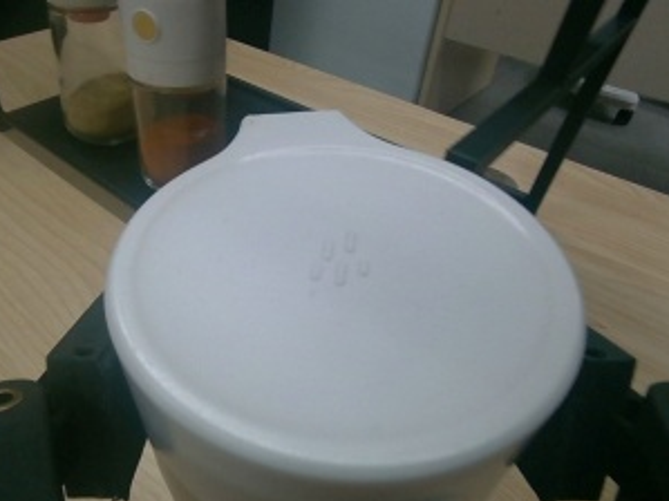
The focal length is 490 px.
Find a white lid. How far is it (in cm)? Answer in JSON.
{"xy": [173, 27], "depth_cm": 25.7}
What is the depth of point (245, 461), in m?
0.056
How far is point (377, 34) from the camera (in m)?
1.598
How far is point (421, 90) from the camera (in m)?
1.632
